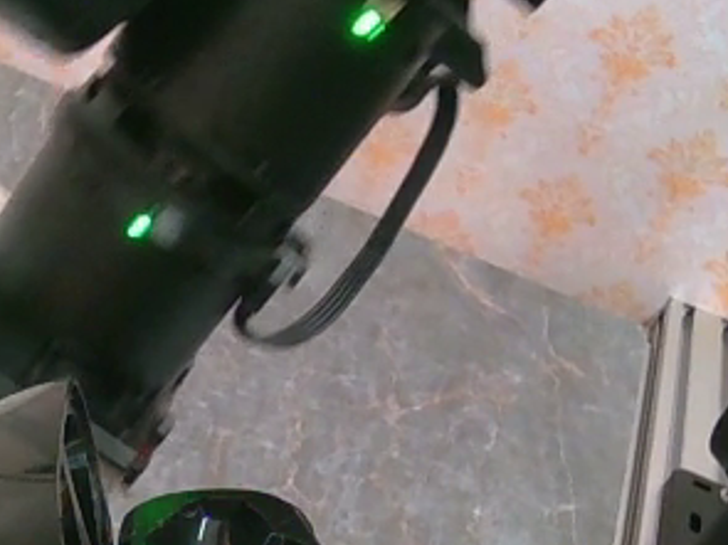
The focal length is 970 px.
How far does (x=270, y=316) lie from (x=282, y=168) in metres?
0.399

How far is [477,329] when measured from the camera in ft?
2.136

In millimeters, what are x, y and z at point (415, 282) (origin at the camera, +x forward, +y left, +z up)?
(677, -34, -8)

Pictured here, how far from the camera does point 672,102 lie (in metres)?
0.705

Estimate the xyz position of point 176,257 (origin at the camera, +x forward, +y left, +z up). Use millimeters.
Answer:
(200, 39, 3)

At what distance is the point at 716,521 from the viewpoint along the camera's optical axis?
0.470m

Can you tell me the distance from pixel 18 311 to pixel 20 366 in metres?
0.012

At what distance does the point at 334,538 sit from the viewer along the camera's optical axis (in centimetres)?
45.6

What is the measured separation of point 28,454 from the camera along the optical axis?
7.1 centimetres

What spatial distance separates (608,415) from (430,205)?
244 mm

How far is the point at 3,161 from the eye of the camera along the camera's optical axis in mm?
657

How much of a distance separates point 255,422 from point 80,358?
12.33 inches

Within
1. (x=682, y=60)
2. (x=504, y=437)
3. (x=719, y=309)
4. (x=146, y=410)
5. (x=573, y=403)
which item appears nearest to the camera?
(x=146, y=410)

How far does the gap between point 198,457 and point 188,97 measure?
12.31 inches

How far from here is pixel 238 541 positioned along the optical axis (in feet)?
0.310

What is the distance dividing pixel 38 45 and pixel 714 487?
0.500m

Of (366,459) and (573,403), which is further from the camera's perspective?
(573,403)

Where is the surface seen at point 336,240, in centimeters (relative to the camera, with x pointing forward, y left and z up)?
(69.7, 2.0, 2.1)

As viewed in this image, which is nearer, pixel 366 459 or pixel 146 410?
pixel 146 410

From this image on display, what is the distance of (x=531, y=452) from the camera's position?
55.8 centimetres

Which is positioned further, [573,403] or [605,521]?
[573,403]

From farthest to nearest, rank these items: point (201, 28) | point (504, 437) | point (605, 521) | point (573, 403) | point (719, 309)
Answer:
point (719, 309)
point (573, 403)
point (504, 437)
point (605, 521)
point (201, 28)

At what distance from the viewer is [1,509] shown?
2.62 inches
